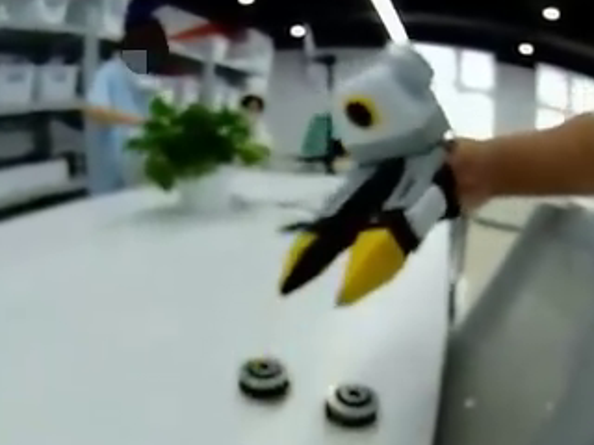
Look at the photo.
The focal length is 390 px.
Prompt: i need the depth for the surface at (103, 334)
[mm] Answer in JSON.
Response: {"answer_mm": 371}

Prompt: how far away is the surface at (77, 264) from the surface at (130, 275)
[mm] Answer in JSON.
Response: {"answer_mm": 132}

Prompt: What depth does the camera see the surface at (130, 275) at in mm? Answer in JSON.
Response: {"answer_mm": 551}

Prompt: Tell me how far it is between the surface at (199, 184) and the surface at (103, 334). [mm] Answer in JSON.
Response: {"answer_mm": 641}

